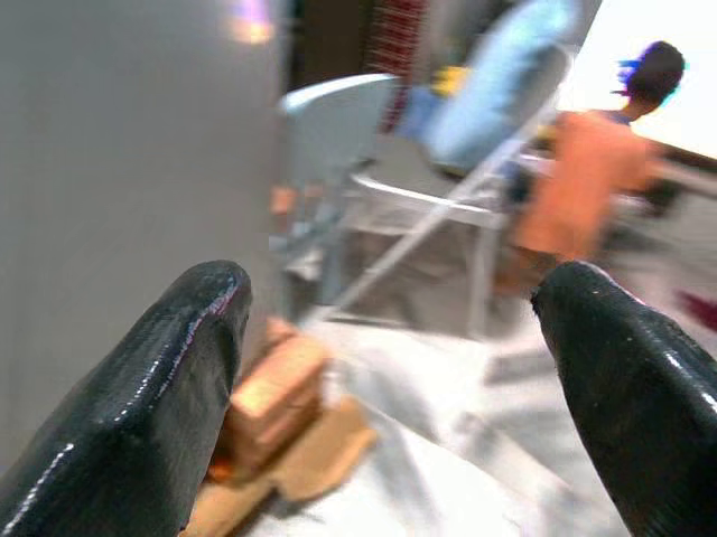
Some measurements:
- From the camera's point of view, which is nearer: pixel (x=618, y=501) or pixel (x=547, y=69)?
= pixel (x=618, y=501)
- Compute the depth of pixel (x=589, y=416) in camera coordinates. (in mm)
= 82
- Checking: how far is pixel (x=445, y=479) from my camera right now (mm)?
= 877
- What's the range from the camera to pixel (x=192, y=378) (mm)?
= 69
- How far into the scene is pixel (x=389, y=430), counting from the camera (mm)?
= 941
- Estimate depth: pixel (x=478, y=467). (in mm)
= 908
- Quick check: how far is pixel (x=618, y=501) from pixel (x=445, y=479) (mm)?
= 895
